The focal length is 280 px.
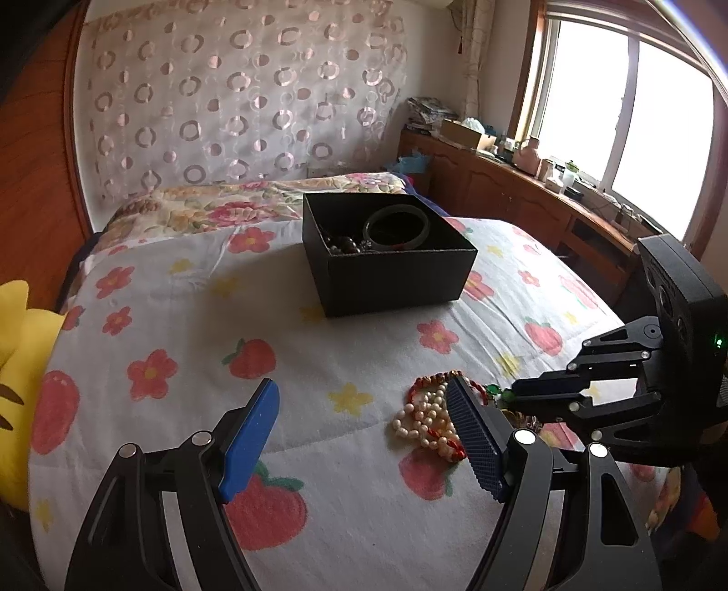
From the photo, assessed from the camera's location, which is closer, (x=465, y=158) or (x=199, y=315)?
(x=199, y=315)

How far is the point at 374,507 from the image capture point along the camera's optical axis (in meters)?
0.12

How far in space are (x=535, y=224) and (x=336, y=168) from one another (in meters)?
1.46

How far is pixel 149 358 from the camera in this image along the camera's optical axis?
16.0 cm

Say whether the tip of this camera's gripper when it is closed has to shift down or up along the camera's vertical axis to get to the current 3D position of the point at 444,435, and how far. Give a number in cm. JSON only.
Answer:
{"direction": "down", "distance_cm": 4.0}

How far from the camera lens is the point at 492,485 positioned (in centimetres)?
6.2

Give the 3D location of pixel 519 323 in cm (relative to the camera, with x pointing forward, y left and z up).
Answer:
(24.7, -15.4, -1.4)

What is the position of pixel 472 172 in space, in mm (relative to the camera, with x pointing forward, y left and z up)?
(1474, -668, 833)

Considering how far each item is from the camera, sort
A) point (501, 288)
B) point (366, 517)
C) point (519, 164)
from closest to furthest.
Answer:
point (366, 517), point (501, 288), point (519, 164)

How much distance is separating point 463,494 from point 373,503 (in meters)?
0.05

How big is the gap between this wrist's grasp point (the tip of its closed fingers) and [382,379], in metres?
0.06

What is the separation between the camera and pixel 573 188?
117.1 centimetres

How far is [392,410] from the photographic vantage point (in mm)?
166

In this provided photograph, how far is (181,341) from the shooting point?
7.02 inches

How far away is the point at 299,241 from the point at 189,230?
0.73 metres

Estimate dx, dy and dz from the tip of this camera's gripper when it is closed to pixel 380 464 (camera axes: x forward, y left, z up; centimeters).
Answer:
(0.9, -0.9, -5.2)

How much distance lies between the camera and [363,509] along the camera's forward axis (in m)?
0.12

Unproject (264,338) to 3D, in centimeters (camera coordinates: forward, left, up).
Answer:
(19.4, 7.2, -2.1)

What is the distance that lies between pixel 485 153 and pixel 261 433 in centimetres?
187.7

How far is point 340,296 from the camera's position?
203 mm

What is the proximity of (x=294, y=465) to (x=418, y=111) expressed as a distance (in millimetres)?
2304

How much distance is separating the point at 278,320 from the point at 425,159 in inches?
75.41

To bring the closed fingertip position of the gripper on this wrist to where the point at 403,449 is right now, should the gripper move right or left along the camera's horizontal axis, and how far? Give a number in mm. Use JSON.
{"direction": "right", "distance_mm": 23}

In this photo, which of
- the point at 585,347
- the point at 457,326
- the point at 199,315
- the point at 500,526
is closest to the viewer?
the point at 500,526

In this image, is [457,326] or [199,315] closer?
[199,315]

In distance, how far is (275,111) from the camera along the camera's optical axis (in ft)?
4.79

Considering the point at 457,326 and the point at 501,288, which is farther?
the point at 501,288
